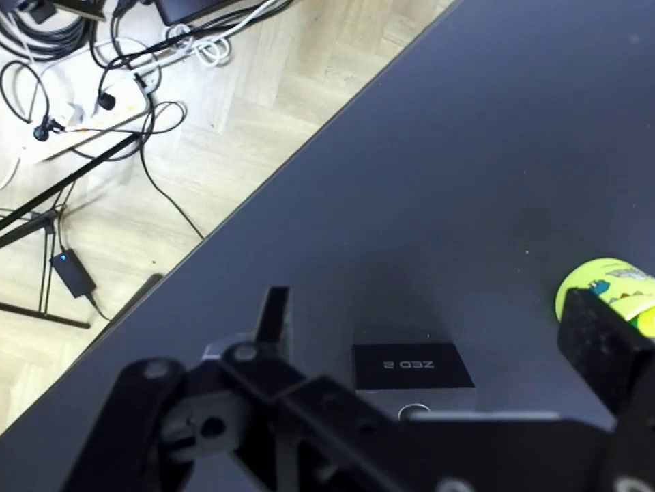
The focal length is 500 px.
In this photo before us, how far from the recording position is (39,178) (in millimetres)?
1237

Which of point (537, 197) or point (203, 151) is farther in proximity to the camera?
point (203, 151)

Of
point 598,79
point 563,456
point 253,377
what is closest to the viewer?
point 563,456

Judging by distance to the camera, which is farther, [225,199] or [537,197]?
[225,199]

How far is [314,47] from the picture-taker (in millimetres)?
1145

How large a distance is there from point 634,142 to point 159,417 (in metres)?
0.469

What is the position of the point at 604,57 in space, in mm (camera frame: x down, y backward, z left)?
(-155, -411, -229)

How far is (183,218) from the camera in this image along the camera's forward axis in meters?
1.267

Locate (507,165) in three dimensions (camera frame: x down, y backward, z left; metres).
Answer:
(-0.071, -0.438, -0.158)

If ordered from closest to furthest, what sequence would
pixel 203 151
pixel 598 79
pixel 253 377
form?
1. pixel 253 377
2. pixel 598 79
3. pixel 203 151

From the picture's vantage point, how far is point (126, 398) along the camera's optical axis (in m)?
0.098

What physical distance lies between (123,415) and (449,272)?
405 millimetres

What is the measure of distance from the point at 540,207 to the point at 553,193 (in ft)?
0.054

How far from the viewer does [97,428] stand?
91mm

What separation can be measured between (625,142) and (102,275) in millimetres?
1235

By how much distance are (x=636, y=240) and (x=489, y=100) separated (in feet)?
0.640

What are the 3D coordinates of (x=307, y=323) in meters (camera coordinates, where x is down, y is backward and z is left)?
(0.075, -0.484, 0.019)

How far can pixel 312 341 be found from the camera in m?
0.490

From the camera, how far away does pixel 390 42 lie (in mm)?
1143

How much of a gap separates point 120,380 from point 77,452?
518 mm

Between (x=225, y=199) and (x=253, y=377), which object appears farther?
(x=225, y=199)

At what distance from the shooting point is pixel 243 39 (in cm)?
113.9

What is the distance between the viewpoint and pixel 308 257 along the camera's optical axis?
46.2cm
